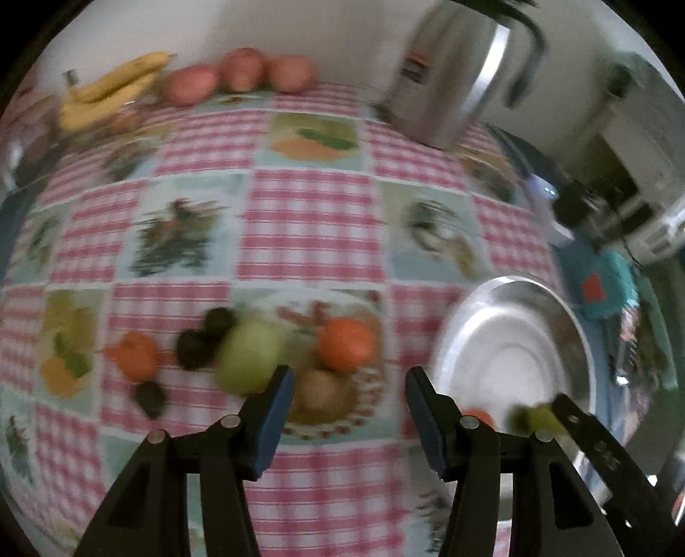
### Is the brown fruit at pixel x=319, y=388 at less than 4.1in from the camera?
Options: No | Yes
No

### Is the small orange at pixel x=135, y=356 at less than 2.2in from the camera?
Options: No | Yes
No

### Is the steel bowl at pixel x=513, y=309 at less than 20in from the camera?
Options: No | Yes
Yes

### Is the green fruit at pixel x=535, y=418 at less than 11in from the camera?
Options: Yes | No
Yes

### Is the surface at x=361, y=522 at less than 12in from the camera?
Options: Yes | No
Yes

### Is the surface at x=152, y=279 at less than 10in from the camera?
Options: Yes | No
Yes

